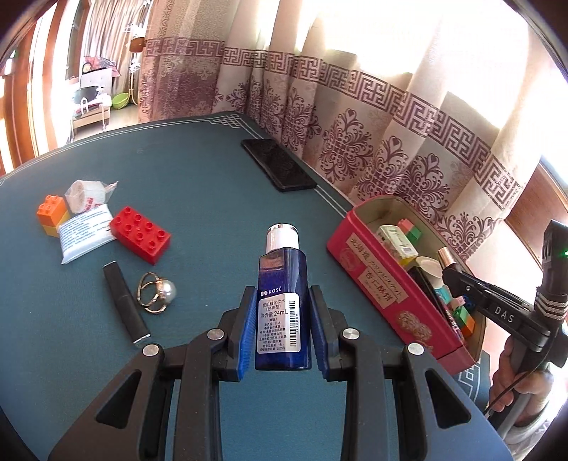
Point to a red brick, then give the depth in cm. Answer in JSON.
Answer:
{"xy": [140, 234], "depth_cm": 18.0}

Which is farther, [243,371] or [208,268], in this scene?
[208,268]

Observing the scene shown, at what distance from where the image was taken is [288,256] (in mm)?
119

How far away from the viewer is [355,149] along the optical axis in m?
0.341

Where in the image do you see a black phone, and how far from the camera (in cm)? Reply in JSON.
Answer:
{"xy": [279, 165], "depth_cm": 36.7}

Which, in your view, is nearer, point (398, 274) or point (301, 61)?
point (398, 274)

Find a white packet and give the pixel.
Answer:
[85, 238]

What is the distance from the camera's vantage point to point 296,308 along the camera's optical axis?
0.098 metres

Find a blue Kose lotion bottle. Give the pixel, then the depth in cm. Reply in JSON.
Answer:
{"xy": [283, 294], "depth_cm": 10.3}

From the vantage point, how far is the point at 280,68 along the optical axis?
1.105ft

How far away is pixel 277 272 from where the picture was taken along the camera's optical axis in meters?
0.113

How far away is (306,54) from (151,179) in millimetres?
335

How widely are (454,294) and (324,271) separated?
0.156 metres

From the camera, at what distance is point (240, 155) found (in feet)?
1.223

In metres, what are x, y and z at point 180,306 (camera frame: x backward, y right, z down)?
(-0.173, -0.089, 0.061)

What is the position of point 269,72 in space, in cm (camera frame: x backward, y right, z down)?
(-36.0, -2.3, -34.4)

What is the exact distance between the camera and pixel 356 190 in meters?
0.355

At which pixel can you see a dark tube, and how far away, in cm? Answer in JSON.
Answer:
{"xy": [124, 301], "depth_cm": 14.1}

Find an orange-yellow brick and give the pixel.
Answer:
[52, 215]

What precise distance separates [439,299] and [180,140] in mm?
498

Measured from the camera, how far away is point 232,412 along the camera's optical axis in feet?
0.409

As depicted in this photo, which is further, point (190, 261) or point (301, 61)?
point (301, 61)

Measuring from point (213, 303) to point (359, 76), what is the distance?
1.217ft
